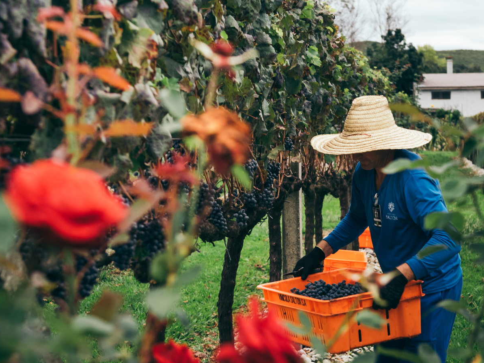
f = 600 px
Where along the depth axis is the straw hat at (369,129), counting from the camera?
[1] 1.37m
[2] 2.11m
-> [2] 2.11m
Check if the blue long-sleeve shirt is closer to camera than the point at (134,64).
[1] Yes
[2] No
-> [2] No
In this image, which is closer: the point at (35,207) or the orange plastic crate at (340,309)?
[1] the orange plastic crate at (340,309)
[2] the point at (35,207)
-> [2] the point at (35,207)
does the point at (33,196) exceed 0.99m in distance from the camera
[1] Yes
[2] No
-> [2] No
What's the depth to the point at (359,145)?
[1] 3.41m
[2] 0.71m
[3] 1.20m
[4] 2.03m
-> [4] 2.03m
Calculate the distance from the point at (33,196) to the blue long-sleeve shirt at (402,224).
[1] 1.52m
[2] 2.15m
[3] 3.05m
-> [1] 1.52m
